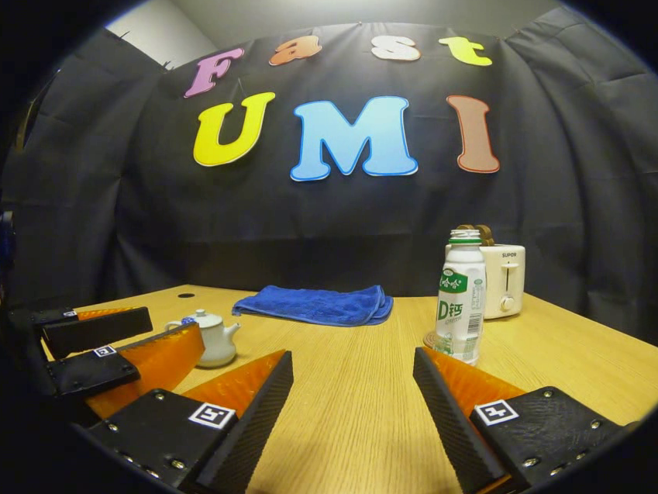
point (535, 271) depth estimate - 53 cm
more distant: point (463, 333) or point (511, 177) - Point (511, 177)
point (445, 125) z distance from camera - 56 cm
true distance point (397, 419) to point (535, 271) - 65 cm
